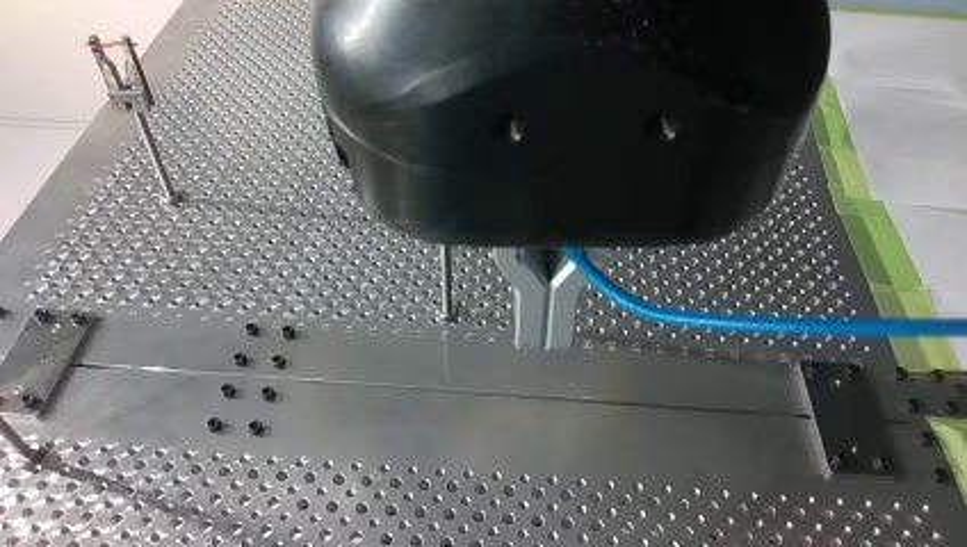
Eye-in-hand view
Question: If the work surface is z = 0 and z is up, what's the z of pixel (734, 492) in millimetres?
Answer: 0 millimetres.

